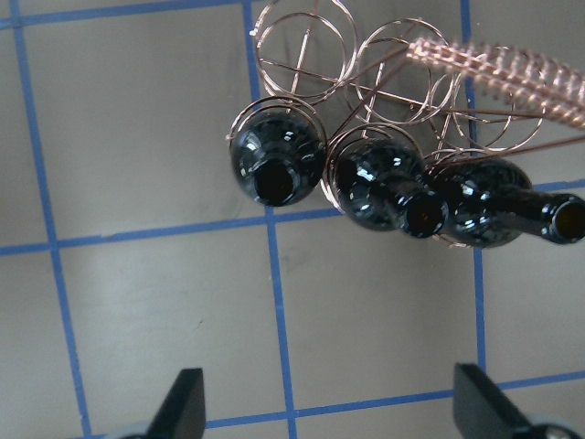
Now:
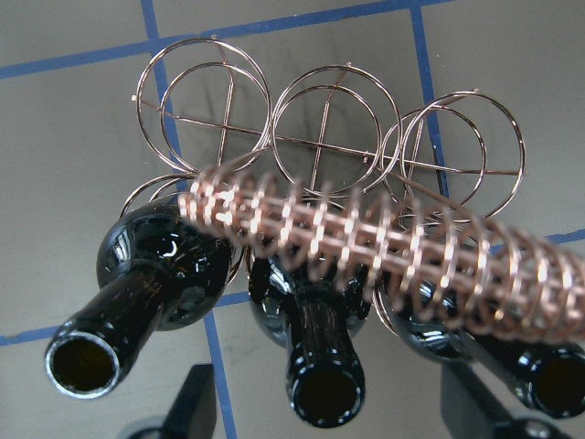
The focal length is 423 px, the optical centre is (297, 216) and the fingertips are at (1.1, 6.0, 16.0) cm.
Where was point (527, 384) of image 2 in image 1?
[548, 223]
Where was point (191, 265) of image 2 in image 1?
[304, 156]
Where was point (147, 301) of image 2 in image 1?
[289, 167]
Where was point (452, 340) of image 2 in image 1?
[488, 223]
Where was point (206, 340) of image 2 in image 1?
[267, 250]
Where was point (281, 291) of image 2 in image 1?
[366, 180]
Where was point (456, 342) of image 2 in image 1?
[491, 224]
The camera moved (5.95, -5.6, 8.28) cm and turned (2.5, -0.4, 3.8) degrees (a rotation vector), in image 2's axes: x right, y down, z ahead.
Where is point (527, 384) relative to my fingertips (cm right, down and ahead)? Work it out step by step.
In image 1: (548, 223)
Lens distortion: small
With the camera's turn undone = (548, 223) rotated by (-2.5, 0.4, -3.8) degrees = (553, 225)
Shift in y = 225 - 384 = -159 px
Pixels from centre = 225 - 216 = 9 px
Depth = (focal length * move down - pixels from centre * move ahead) / shift = (423 * (-5.6) - 9 * 8.28) / (-159) = (-2368.8 - 74.52) / (-159) = -2443.32 / (-159) = 15.4 cm
Right of the camera = (x - centre x) * depth / focal length = (527 - 297) * 15.4 / 423 = 8.4 cm
Down from the camera = (y - centre y) * depth / focal length = (384 - 216) * 15.4 / 423 = 6.1 cm
Offset = (right, down, depth) - fingertips = (8.4, 6.1, 15.4) - (1.1, 6.0, 16.0) = (7.3, 0.1, -0.6) cm
Between the fingers? no
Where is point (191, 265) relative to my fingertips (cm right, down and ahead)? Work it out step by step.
In image 1: (304, 156)
Lens distortion: small
With the camera's turn undone = (304, 156) rotated by (-2.5, 0.4, -3.8) degrees = (304, 174)
Shift in x = 304 - 191 = 113 px
Pixels from centre = 304 - 297 = 7 px
Depth = (focal length * move right - pixels from centre * move ahead) / shift = (423 * 5.95 - 7 * 8.28) / 113 = (2516.85 - 57.96) / 113 = 2458.89 / 113 = 21.8 cm
Right of the camera = (x - centre x) * depth / focal length = (191 - 297) * 21.8 / 423 = -5.5 cm
Down from the camera = (y - centre y) * depth / focal length = (265 - 216) * 21.8 / 423 = 2.5 cm
Offset = (right, down, depth) - fingertips = (-5.5, 2.5, 21.8) - (1.1, 6.0, 16.0) = (-6.6, -3.5, 5.8) cm
Between the fingers? no
